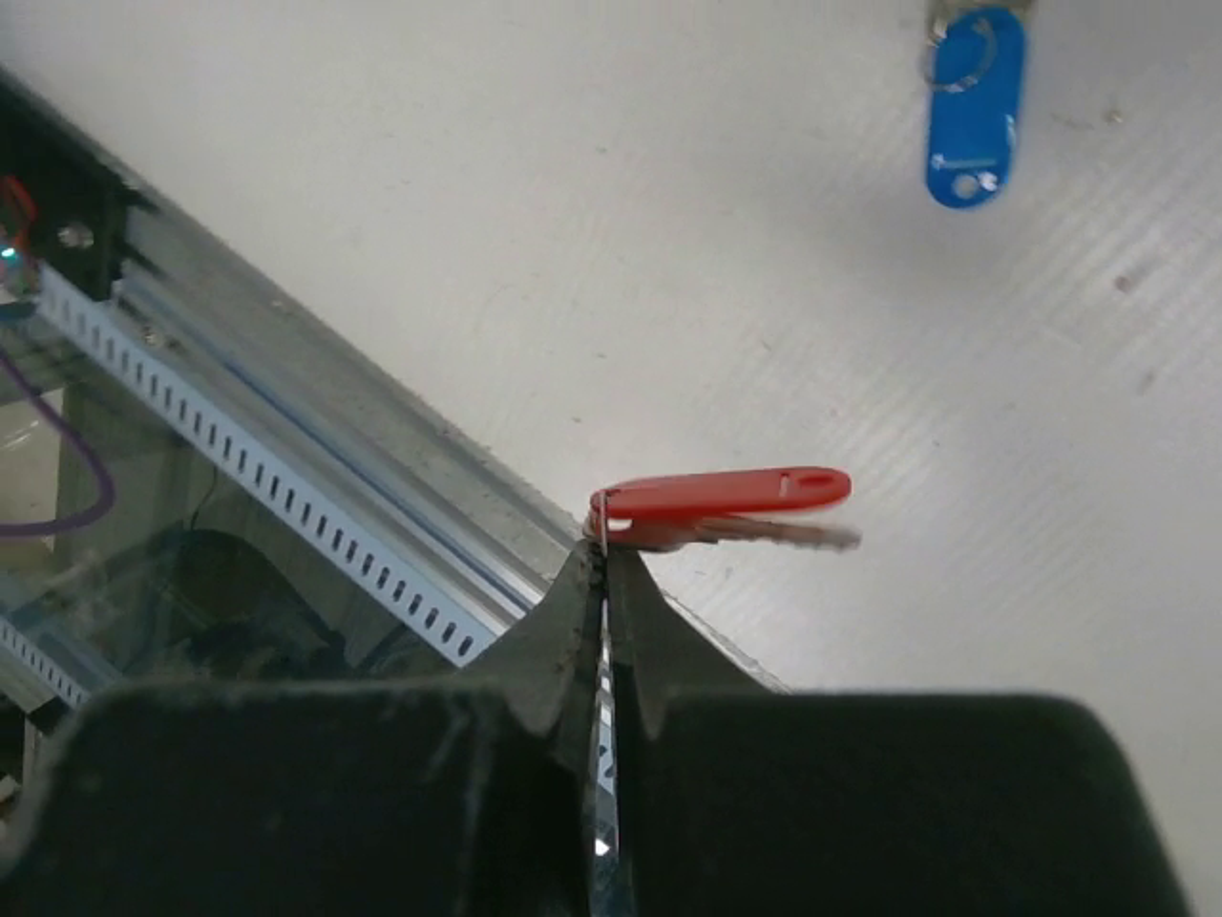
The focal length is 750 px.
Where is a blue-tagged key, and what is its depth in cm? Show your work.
Location: (978, 46)
Edge pixels: (932, 99), (1018, 106)
Apparent size = √((1018 - 932)² + (106 - 99)²) = 86 px
Actual size ≈ 2.1 cm
Distance = focal length · actual size / apparent size = 750 · 2.1 / 86 = 18.3 cm
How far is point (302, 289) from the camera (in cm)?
32.1
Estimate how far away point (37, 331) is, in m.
0.424
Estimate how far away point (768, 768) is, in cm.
3.2
